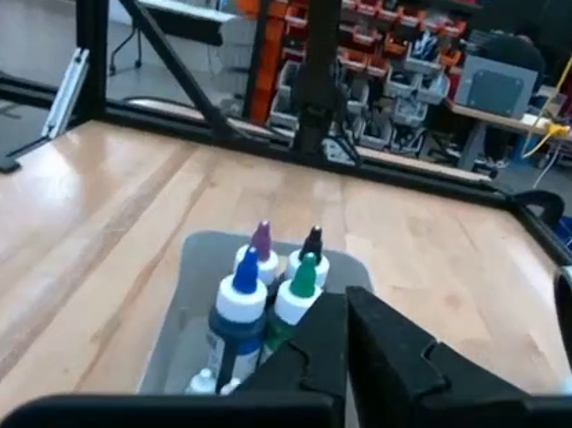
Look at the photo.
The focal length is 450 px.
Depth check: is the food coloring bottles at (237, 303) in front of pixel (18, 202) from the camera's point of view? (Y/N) Y
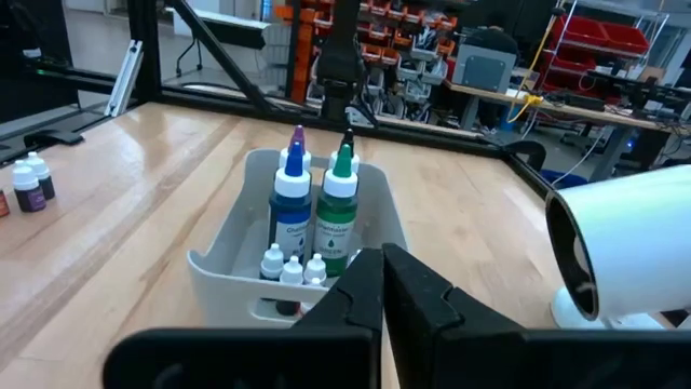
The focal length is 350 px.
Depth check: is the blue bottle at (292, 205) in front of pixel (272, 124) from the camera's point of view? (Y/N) Y
